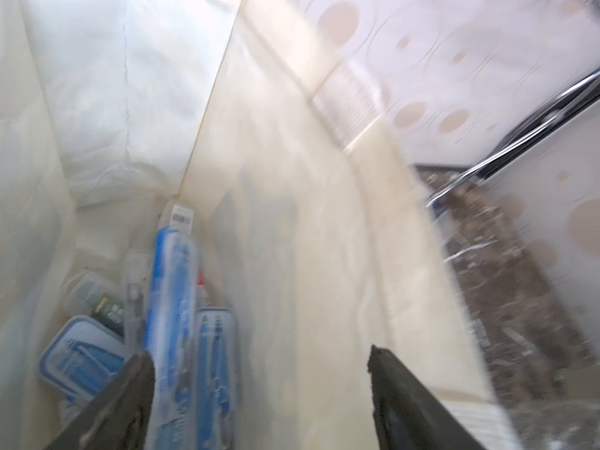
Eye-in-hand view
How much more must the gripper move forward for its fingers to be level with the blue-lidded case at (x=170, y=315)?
0.12 m

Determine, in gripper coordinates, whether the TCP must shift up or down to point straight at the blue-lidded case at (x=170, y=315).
down

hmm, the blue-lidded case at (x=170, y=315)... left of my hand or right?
left

